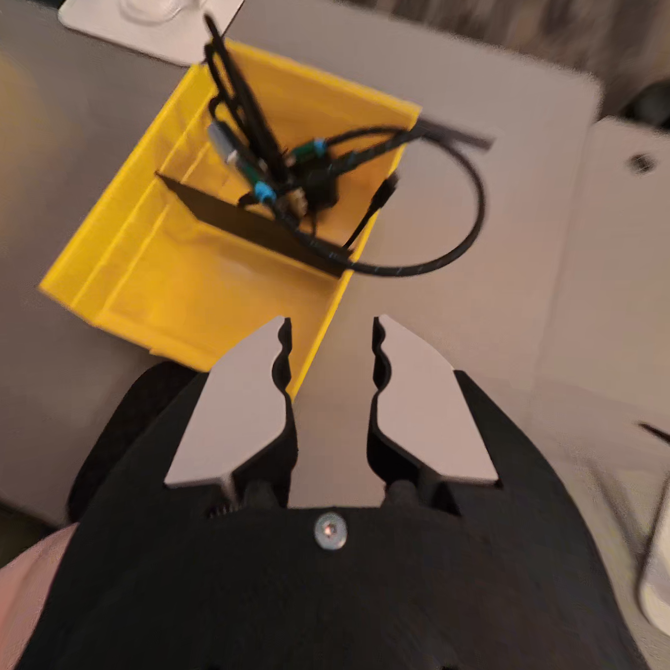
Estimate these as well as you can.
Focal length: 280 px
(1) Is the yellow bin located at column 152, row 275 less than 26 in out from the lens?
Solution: Yep.
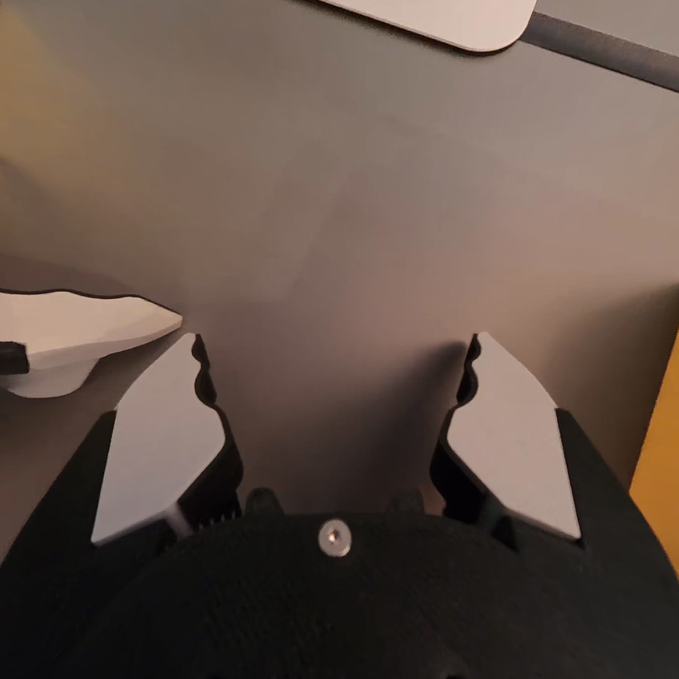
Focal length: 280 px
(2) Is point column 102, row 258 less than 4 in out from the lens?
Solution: Nope.
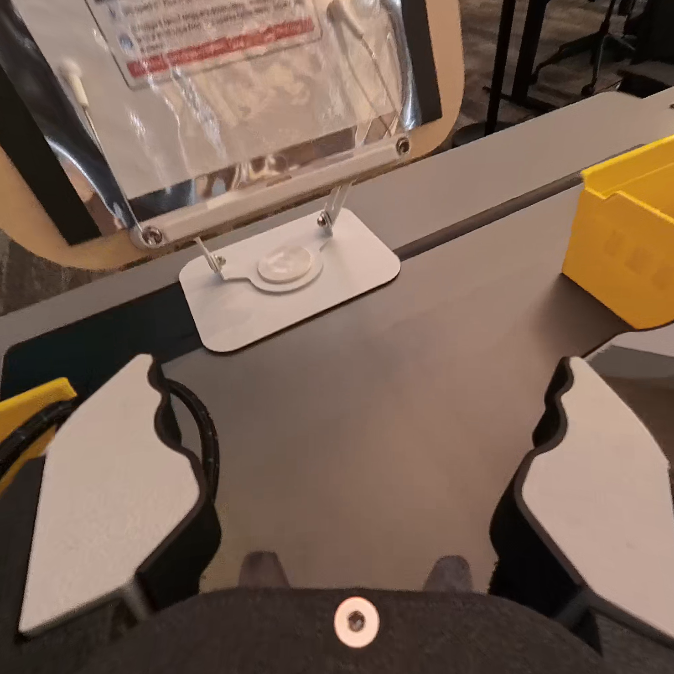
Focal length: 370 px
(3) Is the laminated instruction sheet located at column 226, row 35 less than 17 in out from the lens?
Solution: Yep.
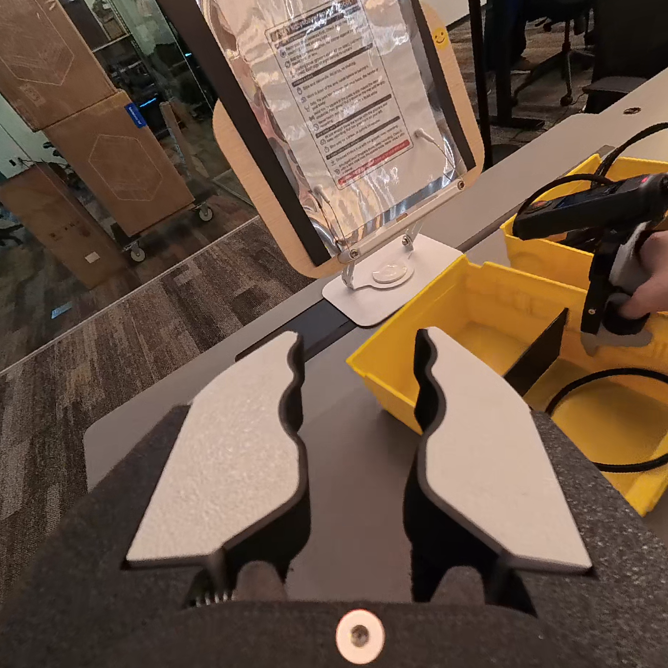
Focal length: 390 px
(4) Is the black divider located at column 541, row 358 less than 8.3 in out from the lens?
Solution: Nope.
